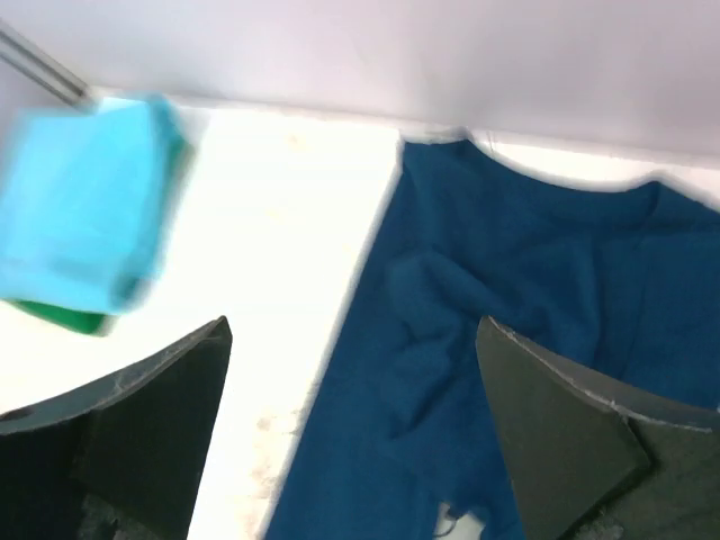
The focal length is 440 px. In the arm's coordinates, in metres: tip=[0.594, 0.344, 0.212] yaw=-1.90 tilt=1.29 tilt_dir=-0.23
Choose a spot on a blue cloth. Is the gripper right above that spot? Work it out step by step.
Blue cloth: pixel (83, 191)
Where the gripper would land: (435, 394)
Gap right in the image ≈ -0.329 m
Gap up in the image ≈ 0.207 m
Image right, in the arm's axes = (cos(yaw), sin(yaw)) = (cos(-1.90), sin(-1.90)) = (-0.323, -0.946)
Image up, in the arm's axes = (-sin(yaw), cos(yaw)) = (0.946, -0.323)
Move = gap right × image right + gap up × image up = -0.329 × (-0.323, -0.946) + 0.207 × (0.946, -0.323) = (0.302, 0.244) m
Goal = tip + move = (0.594, 0.344) + (0.302, 0.244) = (0.896, 0.588) m
Length of the move = √(0.302² + 0.244²) = 0.388 m
Lined up (within 0.02 m)? 0.388 ≥ 0.02, so no
